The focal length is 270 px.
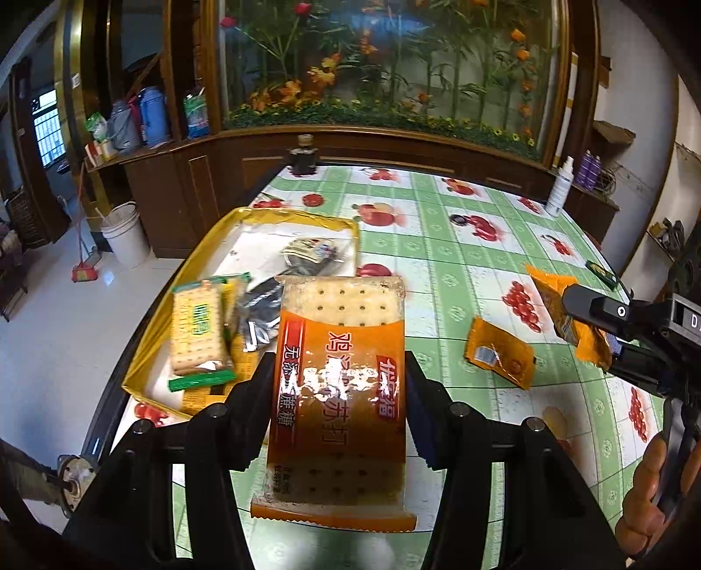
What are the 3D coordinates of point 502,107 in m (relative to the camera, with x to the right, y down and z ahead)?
(0.869, -0.941, 0.978)

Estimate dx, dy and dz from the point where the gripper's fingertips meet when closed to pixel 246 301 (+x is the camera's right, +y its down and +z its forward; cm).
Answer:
(-8.9, -2.1, 12.5)

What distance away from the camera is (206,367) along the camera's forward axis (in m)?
0.188

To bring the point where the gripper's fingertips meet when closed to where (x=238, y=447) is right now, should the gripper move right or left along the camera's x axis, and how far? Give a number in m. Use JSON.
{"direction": "left", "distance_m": 0.028}

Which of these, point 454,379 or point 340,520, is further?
point 454,379

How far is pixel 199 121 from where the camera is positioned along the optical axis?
110.2cm

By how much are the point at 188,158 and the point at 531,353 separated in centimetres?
154.1

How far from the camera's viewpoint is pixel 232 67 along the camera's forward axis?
38.01 inches

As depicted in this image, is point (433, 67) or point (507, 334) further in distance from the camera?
point (433, 67)

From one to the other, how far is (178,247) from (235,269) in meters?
1.467

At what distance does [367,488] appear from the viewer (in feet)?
0.261

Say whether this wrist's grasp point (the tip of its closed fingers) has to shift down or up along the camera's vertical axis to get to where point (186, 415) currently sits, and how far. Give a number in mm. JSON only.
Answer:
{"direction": "down", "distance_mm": 65}

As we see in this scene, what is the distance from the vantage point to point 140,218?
1.431 meters

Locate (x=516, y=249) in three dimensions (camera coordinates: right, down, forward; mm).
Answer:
(324, -69, 407)

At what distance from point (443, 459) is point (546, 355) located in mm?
294

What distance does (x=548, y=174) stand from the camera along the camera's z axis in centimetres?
105.3

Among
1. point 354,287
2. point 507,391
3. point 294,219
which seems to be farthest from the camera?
point 294,219

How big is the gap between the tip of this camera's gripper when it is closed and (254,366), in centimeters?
12.4

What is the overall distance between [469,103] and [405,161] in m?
0.494

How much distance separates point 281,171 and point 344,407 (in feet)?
2.030

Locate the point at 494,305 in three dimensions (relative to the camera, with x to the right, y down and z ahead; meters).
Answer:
(0.205, 0.023, 0.308)

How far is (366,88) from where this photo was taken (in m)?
1.033

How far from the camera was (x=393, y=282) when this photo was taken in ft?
0.412

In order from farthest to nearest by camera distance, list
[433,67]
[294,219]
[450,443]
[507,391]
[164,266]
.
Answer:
[164,266], [433,67], [294,219], [507,391], [450,443]

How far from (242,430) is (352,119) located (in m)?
1.370

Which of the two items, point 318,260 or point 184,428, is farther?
point 318,260

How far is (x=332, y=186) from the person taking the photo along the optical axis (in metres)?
0.547
